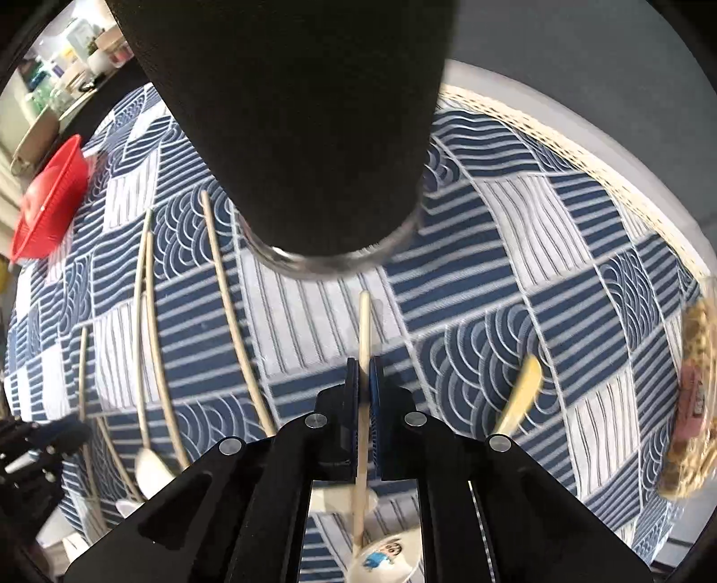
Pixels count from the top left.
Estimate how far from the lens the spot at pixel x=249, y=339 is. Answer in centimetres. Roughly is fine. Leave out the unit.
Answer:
14
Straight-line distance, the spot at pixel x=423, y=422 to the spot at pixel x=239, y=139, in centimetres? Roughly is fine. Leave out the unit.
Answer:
10
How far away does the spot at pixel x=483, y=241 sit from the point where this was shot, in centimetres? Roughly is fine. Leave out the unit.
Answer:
15
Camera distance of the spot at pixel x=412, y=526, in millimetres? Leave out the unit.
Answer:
108
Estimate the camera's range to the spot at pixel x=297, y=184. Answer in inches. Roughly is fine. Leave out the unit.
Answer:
3
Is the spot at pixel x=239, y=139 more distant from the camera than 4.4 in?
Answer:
no
